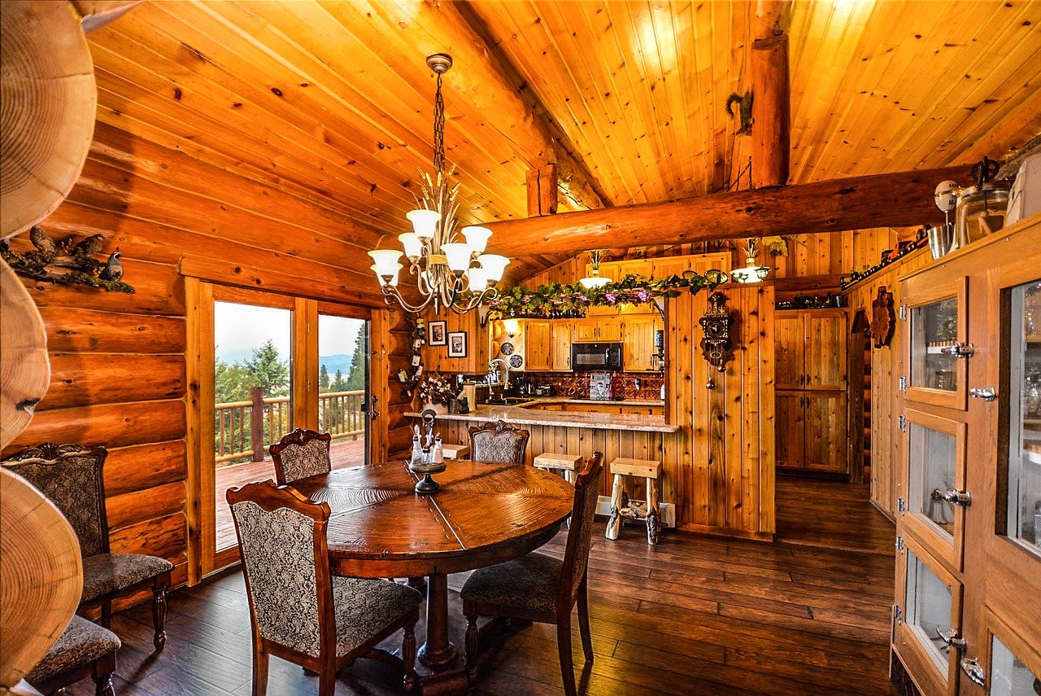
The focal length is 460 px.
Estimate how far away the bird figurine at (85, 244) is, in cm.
256.2
